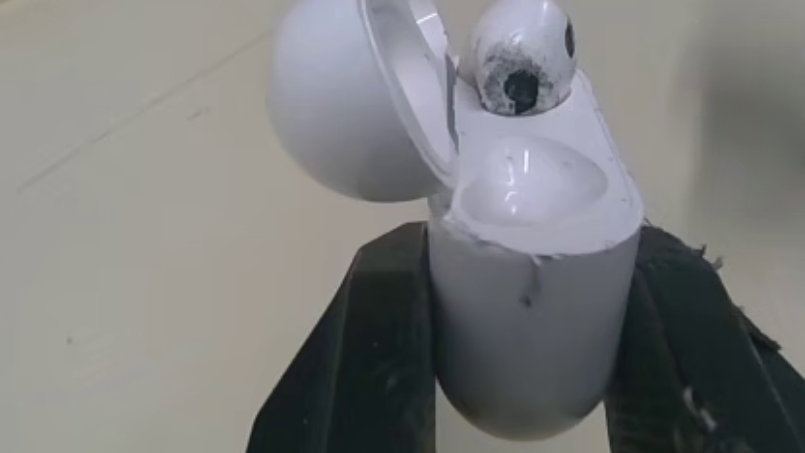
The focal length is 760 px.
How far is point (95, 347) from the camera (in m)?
0.214
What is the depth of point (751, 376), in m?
0.063
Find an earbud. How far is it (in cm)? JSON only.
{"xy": [521, 51], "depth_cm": 7.8}
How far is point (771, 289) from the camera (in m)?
0.233
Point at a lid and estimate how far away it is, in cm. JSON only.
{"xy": [362, 70], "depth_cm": 6.8}
